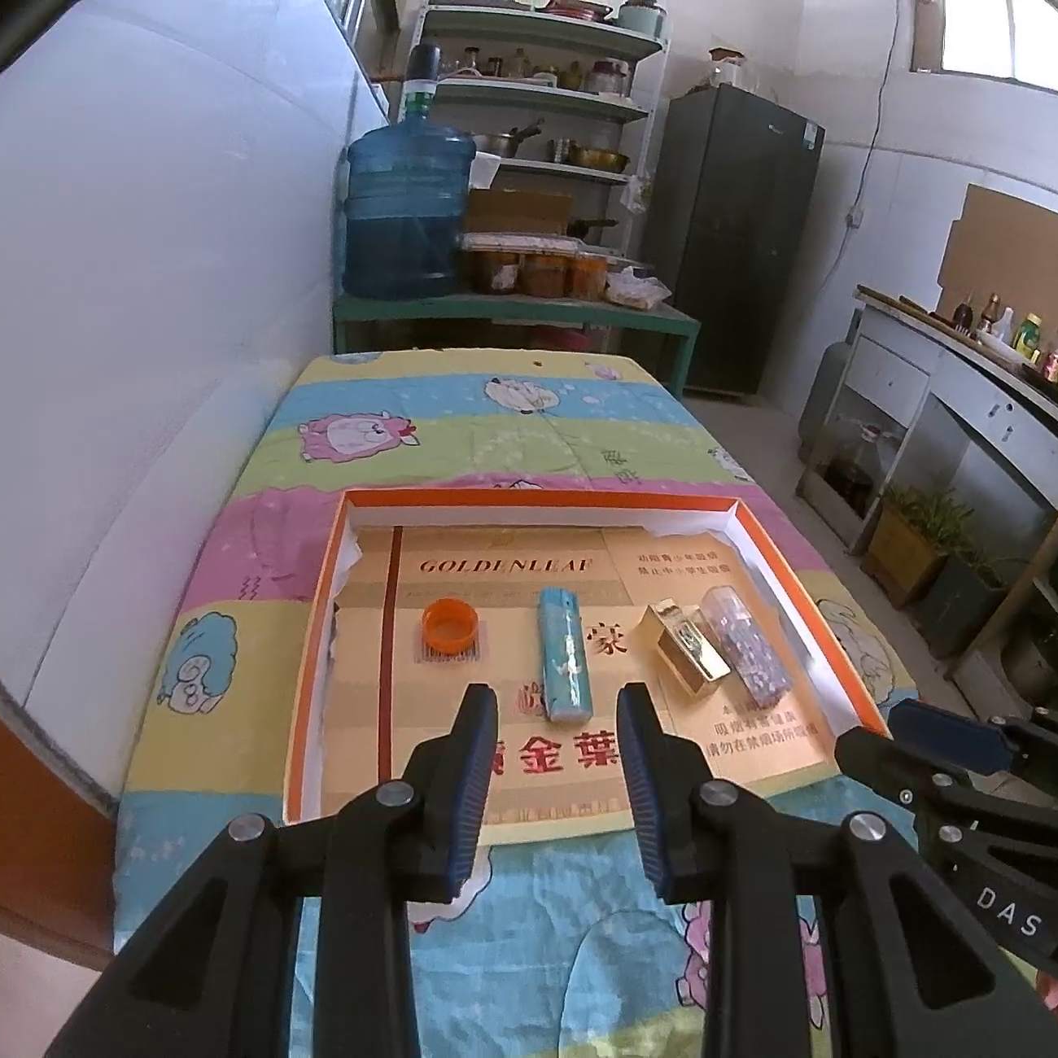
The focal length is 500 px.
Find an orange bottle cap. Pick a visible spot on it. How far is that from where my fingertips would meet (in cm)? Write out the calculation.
Where the fingertips would meet: at (559, 697), depth ≈ 13.1 cm
Orange bottle cap: at (446, 622), depth ≈ 27.2 cm
Ahead = object depth - fingertip depth = 27.2 - 13.1 = 14.1 cm
Right of the fingertips ≈ -6.3 cm
Down from the fingertips ≈ -0.4 cm
Total distance = sqrt(ahead^2 + right^2 + down^2) = sqrt(14.1^2 + (-6.3)^2 + (-0.4)^2) = 15.4 cm
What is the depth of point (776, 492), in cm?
157.6
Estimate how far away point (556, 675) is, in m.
0.251
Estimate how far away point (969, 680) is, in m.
0.942
